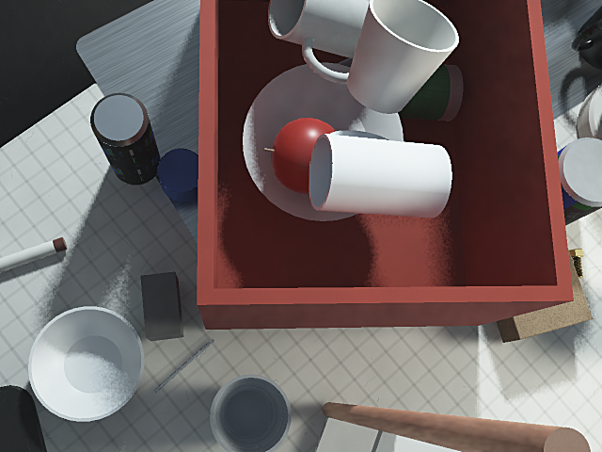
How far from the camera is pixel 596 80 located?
86.1 cm

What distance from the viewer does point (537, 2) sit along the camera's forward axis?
0.62 meters

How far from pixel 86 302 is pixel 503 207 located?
438 millimetres

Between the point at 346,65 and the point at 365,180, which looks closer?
the point at 365,180

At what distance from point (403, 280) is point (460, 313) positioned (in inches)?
5.67

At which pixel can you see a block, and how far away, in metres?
[162,306], 0.698 metres

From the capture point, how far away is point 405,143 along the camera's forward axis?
62.0 centimetres

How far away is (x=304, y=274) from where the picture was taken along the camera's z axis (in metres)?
0.77

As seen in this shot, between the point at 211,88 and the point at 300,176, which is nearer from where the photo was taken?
the point at 211,88

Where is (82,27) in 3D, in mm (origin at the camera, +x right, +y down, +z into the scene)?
(-390, -353, 1249)

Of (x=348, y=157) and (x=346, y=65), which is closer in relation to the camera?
(x=348, y=157)

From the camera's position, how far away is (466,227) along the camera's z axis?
780 millimetres

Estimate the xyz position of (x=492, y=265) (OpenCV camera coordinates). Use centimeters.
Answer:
(19.2, 3.9, 70.3)

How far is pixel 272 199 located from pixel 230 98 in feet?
0.52

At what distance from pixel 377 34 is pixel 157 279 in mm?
319

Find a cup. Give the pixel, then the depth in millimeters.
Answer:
[394,58], 608 millimeters

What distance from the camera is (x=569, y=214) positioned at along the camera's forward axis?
0.74m

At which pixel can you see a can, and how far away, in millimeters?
(126, 137), 645 millimeters

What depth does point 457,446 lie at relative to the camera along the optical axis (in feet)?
1.01

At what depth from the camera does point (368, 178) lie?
1.934 ft
